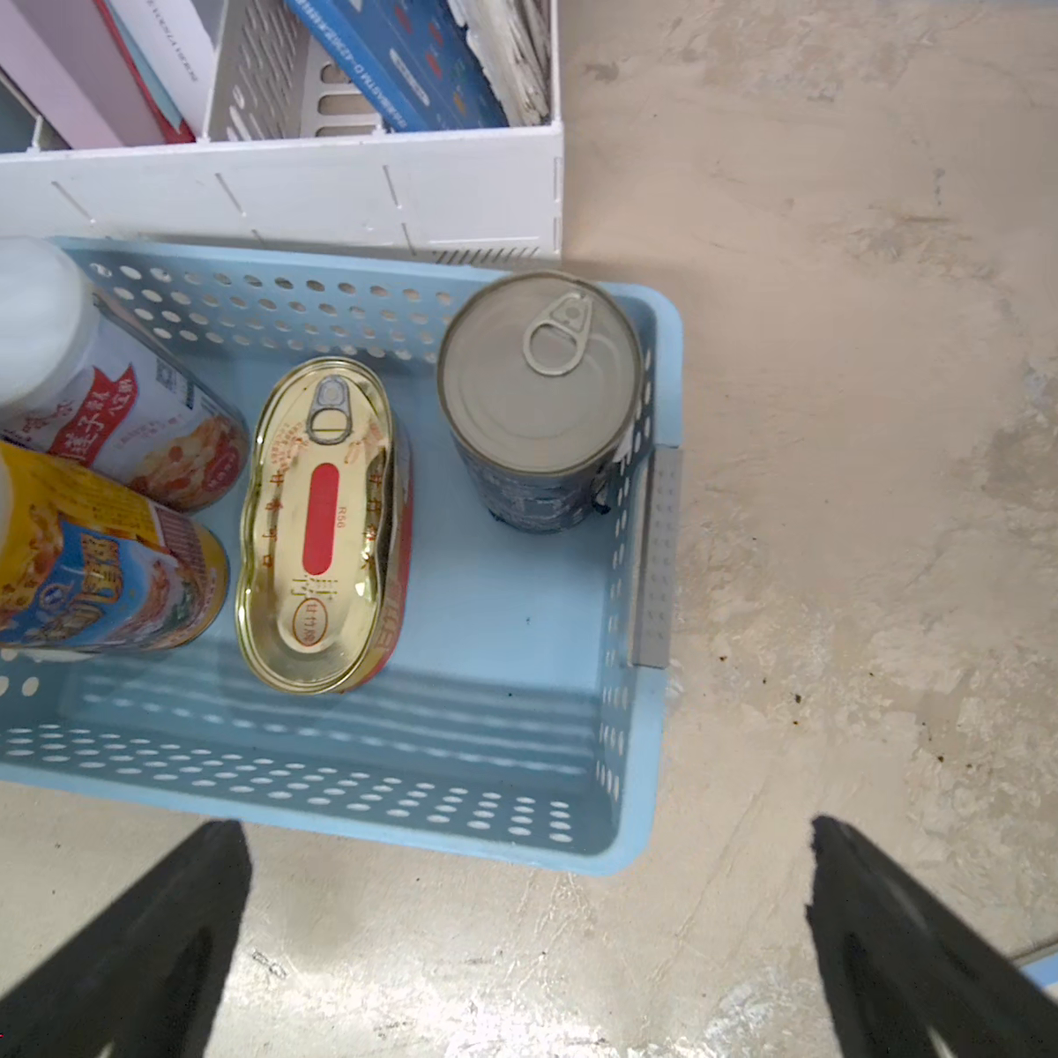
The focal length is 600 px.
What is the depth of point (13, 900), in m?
0.285
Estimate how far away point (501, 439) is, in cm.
21.3
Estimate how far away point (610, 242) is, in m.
0.354
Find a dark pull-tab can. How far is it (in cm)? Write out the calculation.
Pixel: (540, 393)
Edges: (454, 438), (643, 357)
Apparent span = √((643 − 454)² + (438 − 357)²) = 206 px
True span ≈ 7.4 cm
Depth = focal length × true span / apparent span = 600 × 7.4 / 206 = 21.6 cm
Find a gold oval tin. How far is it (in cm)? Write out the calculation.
Pixel: (325, 527)
Edges: (313, 693), (339, 359)
Apparent span = √((339 − 313)² + (693 − 359)²) = 335 px
True span ≈ 14.8 cm
Depth = focal length × true span / apparent span = 600 × 14.8 / 335 = 26.5 cm
